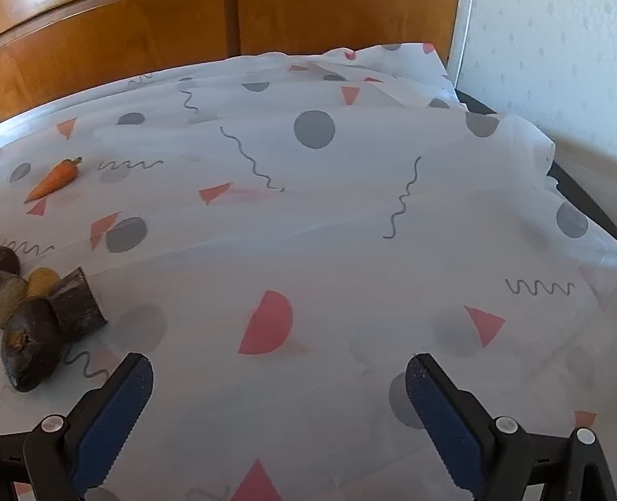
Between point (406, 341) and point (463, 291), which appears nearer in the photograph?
point (406, 341)

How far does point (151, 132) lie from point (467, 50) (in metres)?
0.532

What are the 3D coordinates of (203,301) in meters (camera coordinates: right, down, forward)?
(-0.054, 0.027, 0.161)

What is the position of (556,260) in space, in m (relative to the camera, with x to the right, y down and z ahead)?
(0.195, 0.006, 0.199)

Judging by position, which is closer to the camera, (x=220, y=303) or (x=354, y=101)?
(x=220, y=303)

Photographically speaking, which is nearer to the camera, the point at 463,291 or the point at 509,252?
the point at 463,291

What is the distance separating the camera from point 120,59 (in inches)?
12.92

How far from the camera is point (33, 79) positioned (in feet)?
0.919

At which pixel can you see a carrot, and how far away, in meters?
[55, 179], 0.219 meters

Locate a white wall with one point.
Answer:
(577, 24)

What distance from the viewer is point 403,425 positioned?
123 millimetres

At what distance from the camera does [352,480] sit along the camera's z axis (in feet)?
0.346

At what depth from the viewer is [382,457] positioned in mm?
113

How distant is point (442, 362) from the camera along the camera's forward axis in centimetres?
14.6

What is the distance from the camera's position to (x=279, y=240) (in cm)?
19.3

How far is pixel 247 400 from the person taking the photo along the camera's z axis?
127mm

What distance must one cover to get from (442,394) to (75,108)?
460 mm

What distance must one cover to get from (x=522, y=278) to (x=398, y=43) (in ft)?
1.449

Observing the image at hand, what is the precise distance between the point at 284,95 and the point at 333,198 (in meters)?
0.152
